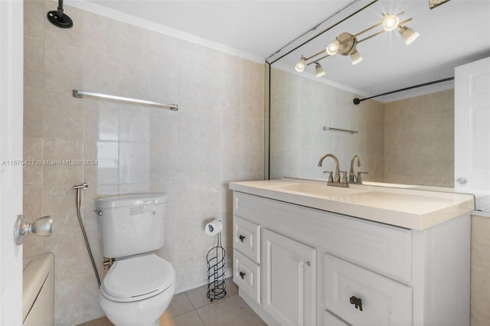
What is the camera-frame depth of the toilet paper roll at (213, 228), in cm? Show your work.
Edges: (204, 227), (223, 227)
True span across the view ≈ 14.9 cm
Apparent span = 223 - 204 = 19 px
Focal length ≈ 230 px
Distance from the camera = focal length * true span / apparent span = 230 * 14.9 / 19 = 180.4 cm
